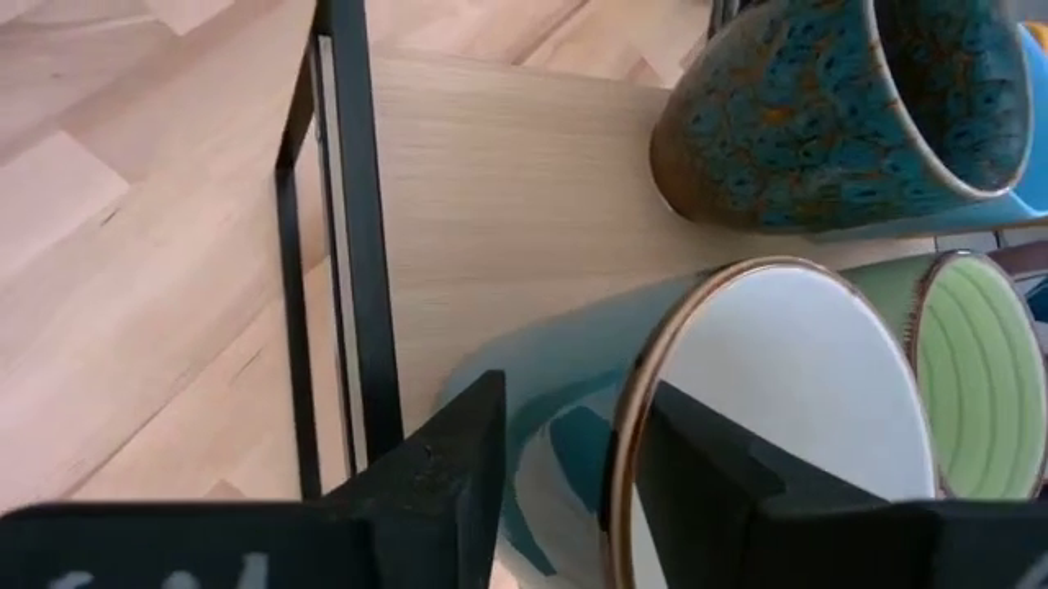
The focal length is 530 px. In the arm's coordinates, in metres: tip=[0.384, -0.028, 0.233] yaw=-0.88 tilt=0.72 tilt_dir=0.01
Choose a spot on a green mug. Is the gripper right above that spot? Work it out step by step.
Green mug: pixel (947, 301)
Going straight down, the gripper lands at: (428, 389)
Gap right in the picture ≈ 0.160 m
Gap up in the picture ≈ 0.031 m
Picture right, in the arm's axes = (cos(yaw), sin(yaw)) = (cos(-0.88), sin(-0.88)) = (0.637, -0.771)
Picture up, in the arm's axes = (-sin(yaw), cos(yaw)) = (0.771, 0.637)
Move = gap right × picture right + gap up × picture up = 0.160 × (0.637, -0.771) + 0.031 × (0.771, 0.637) = (0.126, -0.104) m
Target = tip + move = (0.384, -0.028) + (0.126, -0.104) = (0.510, -0.132) m
Distance to move = √(0.126² + (-0.104)²) = 0.163 m
Lined up (within 0.02 m)? 0.163 ≥ 0.02, so no
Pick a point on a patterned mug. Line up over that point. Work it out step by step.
Patterned mug: pixel (845, 120)
Going straight down, the gripper lands at: (428, 389)
Gap right in the picture ≈ 0.099 m
Gap up in the picture ≈ 0.083 m
Picture right, in the arm's axes = (cos(yaw), sin(yaw)) = (cos(-0.88), sin(-0.88)) = (0.637, -0.771)
Picture up, in the arm's axes = (-sin(yaw), cos(yaw)) = (0.771, 0.637)
Move = gap right × picture right + gap up × picture up = 0.099 × (0.637, -0.771) + 0.083 × (0.771, 0.637) = (0.127, -0.023) m
Target = tip + move = (0.384, -0.028) + (0.127, -0.023) = (0.511, -0.051) m
Distance to move = √(0.127² + (-0.023)²) = 0.129 m
Lined up before moving (within 0.02 m)? 0.129 ≥ 0.02, so no
